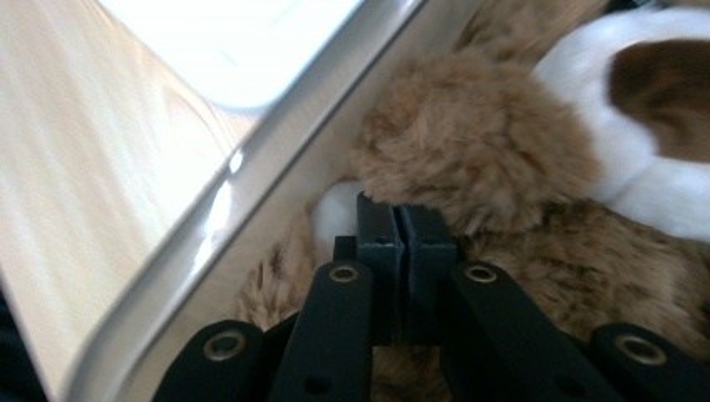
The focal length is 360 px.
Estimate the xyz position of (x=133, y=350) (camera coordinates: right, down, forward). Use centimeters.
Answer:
(-11.7, 7.9, 19.1)

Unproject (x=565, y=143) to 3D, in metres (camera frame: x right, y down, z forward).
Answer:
(0.043, -0.012, 0.074)

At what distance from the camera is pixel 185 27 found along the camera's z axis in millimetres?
214

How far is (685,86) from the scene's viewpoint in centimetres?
7.3

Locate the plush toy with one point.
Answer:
(488, 151)

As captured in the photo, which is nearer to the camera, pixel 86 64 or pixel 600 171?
pixel 600 171

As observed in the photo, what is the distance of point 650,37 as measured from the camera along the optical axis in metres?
0.078

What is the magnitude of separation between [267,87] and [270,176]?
0.170 ft

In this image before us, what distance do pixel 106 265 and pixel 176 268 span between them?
3.9 centimetres

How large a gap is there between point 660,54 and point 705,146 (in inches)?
0.83

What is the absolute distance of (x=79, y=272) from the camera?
197mm

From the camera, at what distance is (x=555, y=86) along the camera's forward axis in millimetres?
75

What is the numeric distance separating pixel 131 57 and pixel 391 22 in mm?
154

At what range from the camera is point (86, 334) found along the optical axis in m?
0.192

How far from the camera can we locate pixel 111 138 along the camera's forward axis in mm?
207

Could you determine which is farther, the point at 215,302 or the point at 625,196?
the point at 215,302

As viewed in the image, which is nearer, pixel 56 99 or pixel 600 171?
pixel 600 171

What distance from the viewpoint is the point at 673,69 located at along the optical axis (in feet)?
0.244
